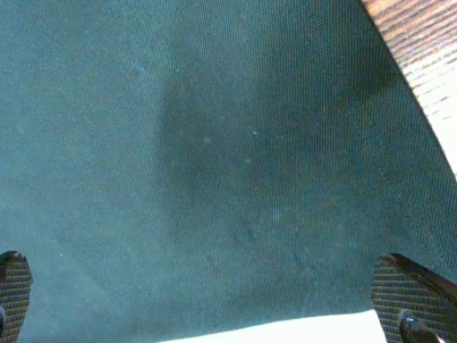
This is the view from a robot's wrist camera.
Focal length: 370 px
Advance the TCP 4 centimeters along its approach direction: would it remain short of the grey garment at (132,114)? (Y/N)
Y.
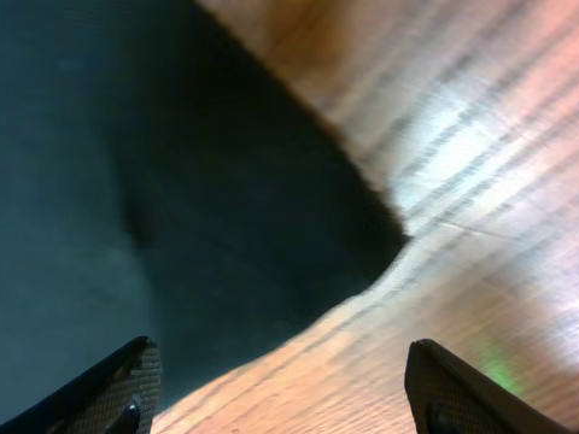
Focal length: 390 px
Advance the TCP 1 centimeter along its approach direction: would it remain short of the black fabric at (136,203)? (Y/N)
Y.
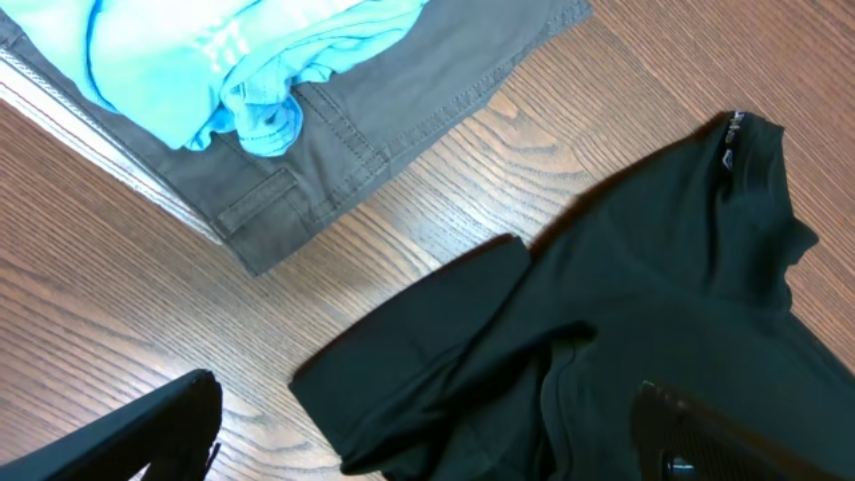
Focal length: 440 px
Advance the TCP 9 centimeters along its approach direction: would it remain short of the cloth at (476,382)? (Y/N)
Y.
